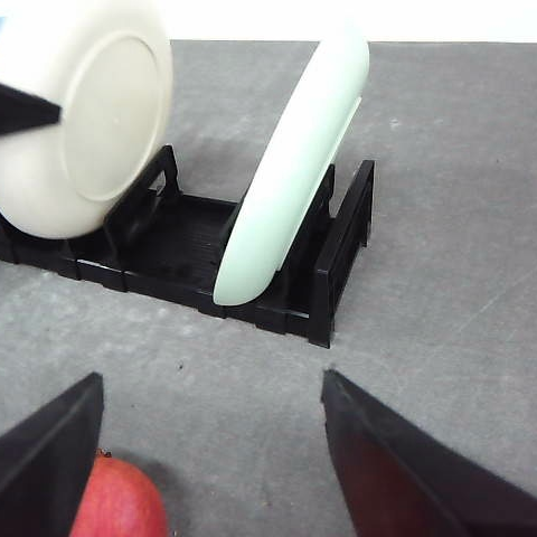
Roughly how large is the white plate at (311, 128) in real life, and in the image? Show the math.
Physical span ≈ 16.6 cm
Opposite edges: (230, 304), (356, 32)
Apparent span = √((356 - 230)² + (304 - 32)²) = 300 px
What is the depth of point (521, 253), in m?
0.386
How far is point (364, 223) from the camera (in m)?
0.400
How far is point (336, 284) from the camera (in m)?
0.350
